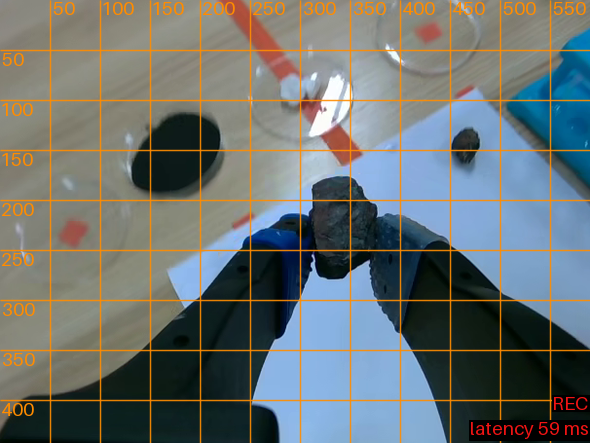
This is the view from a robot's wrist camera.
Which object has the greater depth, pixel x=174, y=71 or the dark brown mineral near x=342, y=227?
Pixel x=174, y=71

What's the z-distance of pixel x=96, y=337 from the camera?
~278 mm

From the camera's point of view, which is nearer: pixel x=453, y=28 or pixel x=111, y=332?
Pixel x=111, y=332

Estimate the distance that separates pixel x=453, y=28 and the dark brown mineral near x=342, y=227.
~299 mm

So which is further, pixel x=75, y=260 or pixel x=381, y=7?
Pixel x=381, y=7

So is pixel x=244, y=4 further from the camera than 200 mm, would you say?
Yes

